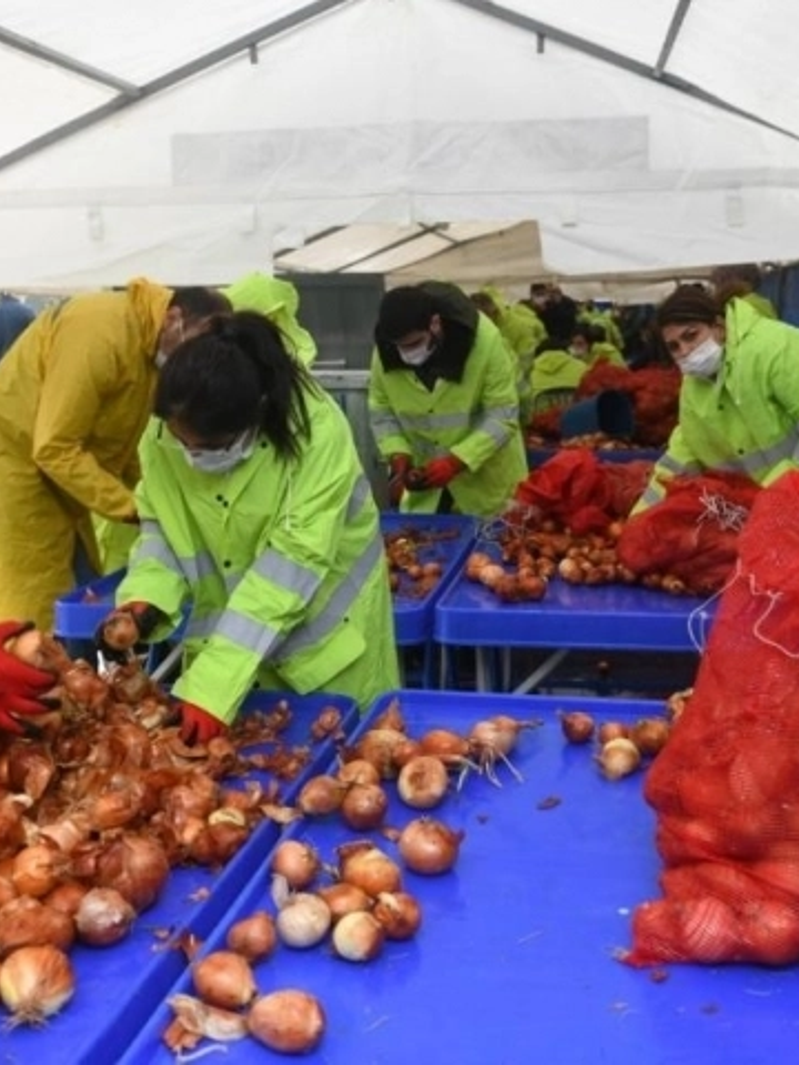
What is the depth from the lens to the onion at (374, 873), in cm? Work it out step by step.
Edge pixels: (342, 855), (401, 887)
Real span across the line of sight ≈ 10.5 cm
Span in the image = √((401 − 342)² + (887 − 855)²) = 67 px
Focal length ≈ 1100 px
Distance from the camera = focal length × real span / span in the image = 1100 × 10.5 / 67 = 172.4 cm
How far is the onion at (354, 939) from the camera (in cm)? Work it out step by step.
Edge pixels: (330, 937), (384, 937)
Real span across the line of sight ≈ 7.7 cm
Span in the image = 384 − 330 = 54 px
Distance from the camera = focal length × real span / span in the image = 1100 × 7.7 / 54 = 156.9 cm
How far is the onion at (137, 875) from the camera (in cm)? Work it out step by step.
Edge pixels: (156, 837), (120, 895)
Real span across the line of sight ≈ 10.2 cm
Span in the image = √((156 − 120)² + (895 − 837)²) = 68 px
Distance from the camera = focal length × real span / span in the image = 1100 × 10.2 / 68 = 165.0 cm
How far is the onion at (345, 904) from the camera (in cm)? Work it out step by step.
Edge pixels: (330, 914), (373, 899)
Real span across the line of sight ≈ 6.7 cm
Span in the image = √((373 − 330)² + (914 − 899)²) = 46 px
Distance from the camera = focal length × real span / span in the image = 1100 × 6.7 / 46 = 160.2 cm
